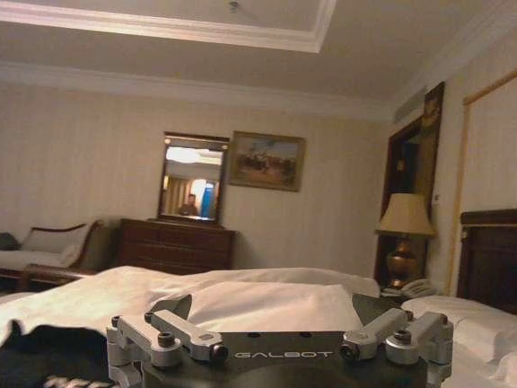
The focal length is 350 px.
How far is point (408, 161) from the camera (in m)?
3.63
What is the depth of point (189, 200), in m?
3.85
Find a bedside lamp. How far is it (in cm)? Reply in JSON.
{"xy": [405, 220], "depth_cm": 248.1}
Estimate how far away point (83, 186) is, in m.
3.88
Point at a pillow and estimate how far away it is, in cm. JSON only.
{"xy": [490, 332], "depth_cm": 129.5}
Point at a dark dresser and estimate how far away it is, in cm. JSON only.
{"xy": [171, 247], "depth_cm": 341.5}
